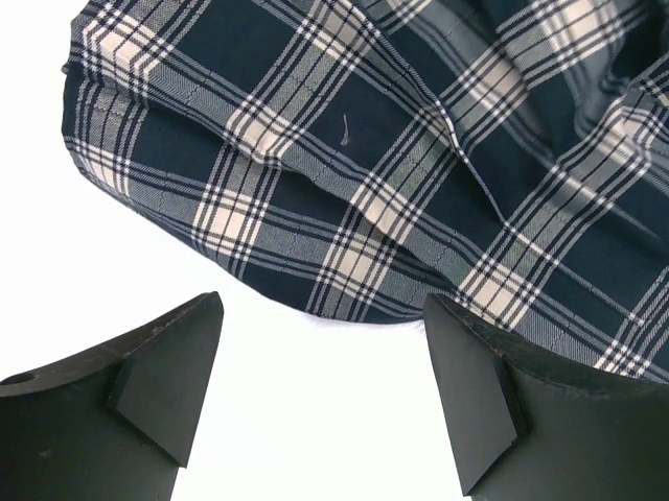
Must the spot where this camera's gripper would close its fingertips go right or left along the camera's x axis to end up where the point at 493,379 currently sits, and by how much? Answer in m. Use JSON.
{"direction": "right", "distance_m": 0.038}

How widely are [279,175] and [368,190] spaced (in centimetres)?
5.3

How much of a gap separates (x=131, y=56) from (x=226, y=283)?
0.147 meters

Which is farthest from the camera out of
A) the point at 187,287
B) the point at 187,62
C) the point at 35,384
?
the point at 187,287

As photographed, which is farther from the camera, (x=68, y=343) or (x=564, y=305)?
(x=68, y=343)

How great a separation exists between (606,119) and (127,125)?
0.274 meters

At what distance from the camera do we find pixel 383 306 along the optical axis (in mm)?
247

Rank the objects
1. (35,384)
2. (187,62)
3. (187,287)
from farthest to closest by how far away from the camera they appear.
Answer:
(187,287)
(187,62)
(35,384)

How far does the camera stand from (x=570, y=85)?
22.5 centimetres

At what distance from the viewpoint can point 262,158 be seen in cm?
23.8

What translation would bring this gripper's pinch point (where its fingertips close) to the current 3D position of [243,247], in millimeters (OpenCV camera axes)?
(-52, -21, 101)

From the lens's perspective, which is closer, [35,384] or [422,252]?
[35,384]

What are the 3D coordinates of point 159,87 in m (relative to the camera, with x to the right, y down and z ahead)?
(-0.099, -0.094, 0.224)

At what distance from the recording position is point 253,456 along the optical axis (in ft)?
0.940

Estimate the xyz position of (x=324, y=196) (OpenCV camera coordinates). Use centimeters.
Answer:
(-0.8, -3.6, 24.5)

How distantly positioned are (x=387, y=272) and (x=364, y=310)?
1.13 inches

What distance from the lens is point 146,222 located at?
288 mm

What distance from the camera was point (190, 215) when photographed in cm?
24.4

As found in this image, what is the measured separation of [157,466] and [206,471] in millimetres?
222

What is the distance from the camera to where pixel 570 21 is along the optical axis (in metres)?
0.222

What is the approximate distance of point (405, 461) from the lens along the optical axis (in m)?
0.280

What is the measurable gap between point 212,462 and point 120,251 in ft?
0.540

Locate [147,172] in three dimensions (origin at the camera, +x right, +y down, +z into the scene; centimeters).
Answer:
(-11.0, -4.9, 23.7)

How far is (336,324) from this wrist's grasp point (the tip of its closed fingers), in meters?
0.135

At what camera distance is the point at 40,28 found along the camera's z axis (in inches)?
11.41

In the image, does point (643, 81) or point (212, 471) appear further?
point (212, 471)

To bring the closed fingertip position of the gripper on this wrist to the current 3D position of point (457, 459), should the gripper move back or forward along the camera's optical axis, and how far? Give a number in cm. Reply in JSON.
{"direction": "back", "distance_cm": 3.9}
